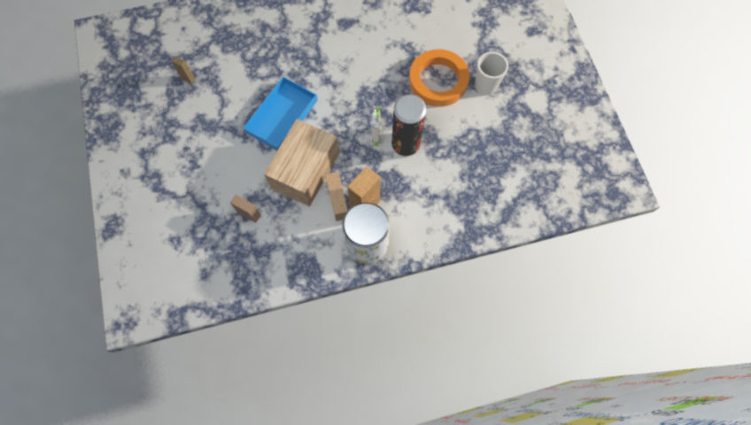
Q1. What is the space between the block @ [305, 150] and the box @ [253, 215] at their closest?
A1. approximately 5.0 centimetres

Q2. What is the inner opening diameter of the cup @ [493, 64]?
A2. approximately 4.9 centimetres

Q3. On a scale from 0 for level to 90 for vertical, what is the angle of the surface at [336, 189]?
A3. approximately 0 deg

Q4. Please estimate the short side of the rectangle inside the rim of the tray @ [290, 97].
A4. approximately 7.3 centimetres

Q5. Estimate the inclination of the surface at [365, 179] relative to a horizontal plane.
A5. approximately 0 deg

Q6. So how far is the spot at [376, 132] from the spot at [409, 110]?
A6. approximately 9.4 centimetres

